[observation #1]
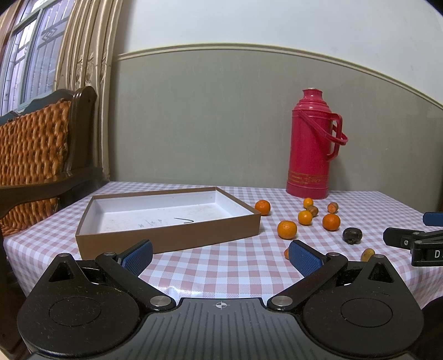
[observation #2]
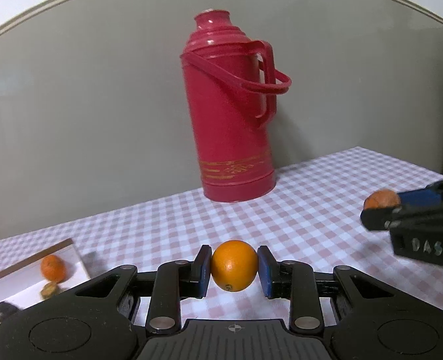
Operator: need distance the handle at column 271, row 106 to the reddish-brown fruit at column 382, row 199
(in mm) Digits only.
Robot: 277
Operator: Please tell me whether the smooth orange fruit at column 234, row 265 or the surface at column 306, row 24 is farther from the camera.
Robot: surface at column 306, row 24
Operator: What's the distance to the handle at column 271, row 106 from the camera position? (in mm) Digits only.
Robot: 405
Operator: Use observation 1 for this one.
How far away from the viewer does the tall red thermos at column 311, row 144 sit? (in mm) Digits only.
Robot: 600
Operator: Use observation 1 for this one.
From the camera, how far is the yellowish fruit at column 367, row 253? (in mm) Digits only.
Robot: 266
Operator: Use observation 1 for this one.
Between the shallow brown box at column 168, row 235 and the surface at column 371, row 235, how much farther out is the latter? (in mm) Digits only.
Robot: 55
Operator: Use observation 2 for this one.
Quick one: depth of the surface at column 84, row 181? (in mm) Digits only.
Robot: 527
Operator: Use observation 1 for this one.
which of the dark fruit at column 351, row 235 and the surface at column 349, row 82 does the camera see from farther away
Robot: surface at column 349, row 82
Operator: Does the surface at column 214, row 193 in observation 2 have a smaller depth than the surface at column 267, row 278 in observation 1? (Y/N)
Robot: N
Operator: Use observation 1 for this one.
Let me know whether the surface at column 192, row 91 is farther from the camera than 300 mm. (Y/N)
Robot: Y
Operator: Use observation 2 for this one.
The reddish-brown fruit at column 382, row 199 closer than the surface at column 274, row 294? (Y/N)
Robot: N
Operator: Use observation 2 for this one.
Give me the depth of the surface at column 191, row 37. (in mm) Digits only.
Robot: 405
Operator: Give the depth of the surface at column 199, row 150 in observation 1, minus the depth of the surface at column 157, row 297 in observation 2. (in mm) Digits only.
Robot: 698
